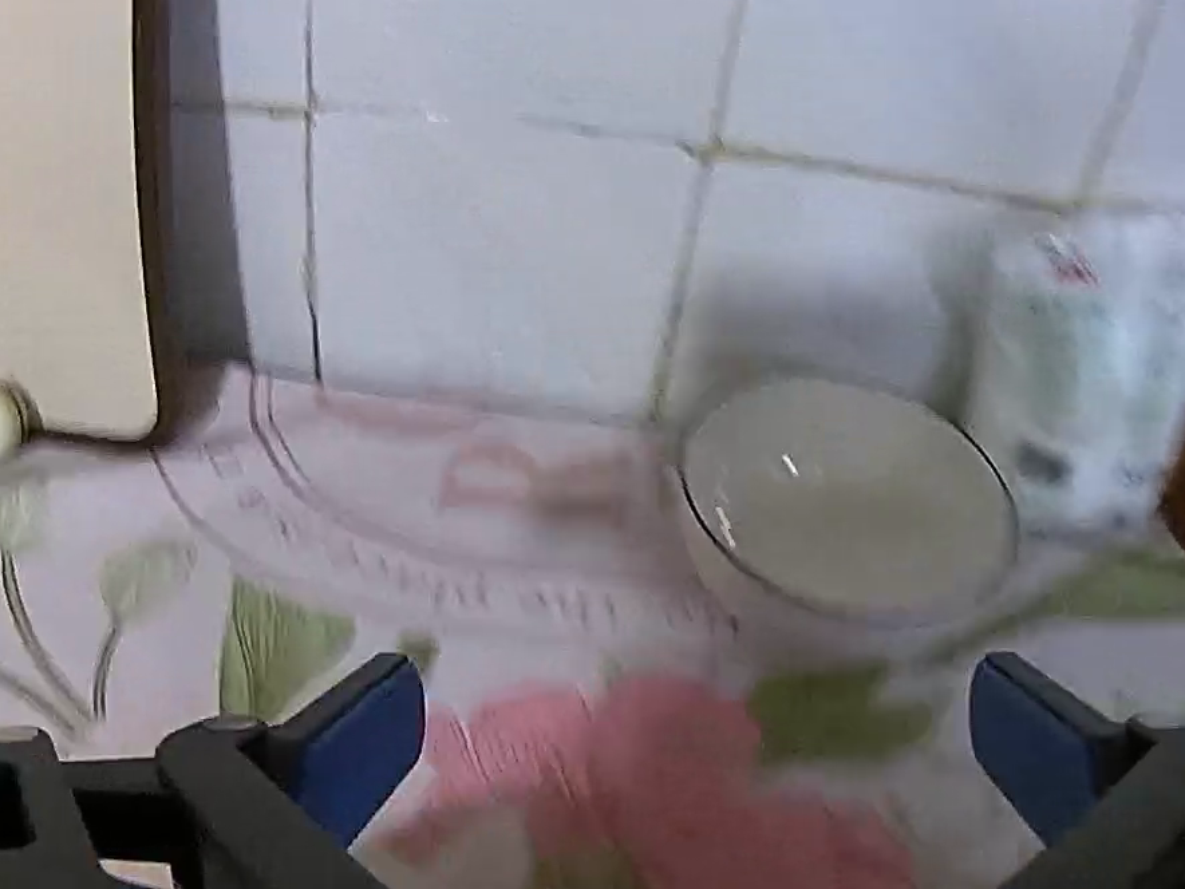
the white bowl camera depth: 377 mm.
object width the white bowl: 118 mm.
